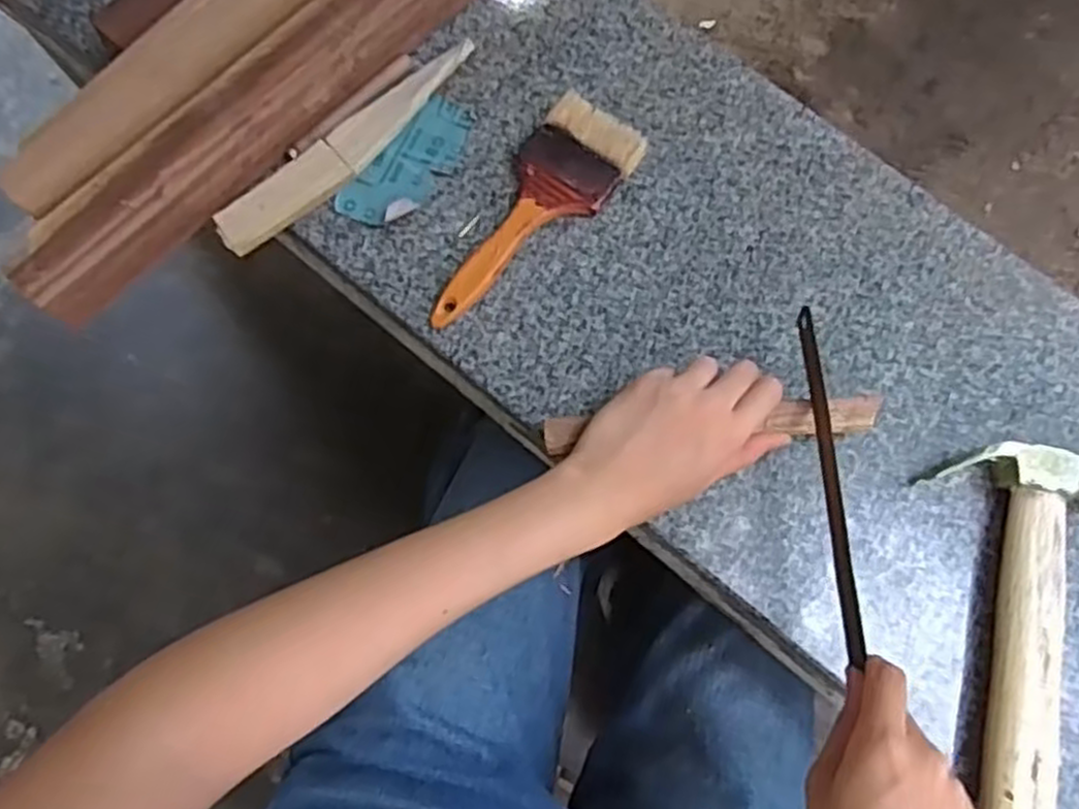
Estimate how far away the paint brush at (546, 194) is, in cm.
52.7
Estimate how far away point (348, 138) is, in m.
0.53
